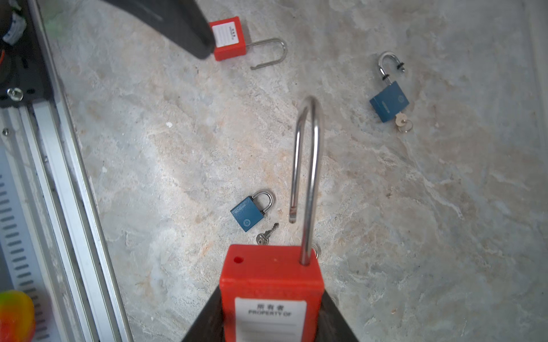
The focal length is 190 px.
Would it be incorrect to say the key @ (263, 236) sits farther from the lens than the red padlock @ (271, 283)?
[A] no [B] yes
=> A
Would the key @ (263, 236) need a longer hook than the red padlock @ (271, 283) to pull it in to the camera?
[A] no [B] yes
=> B
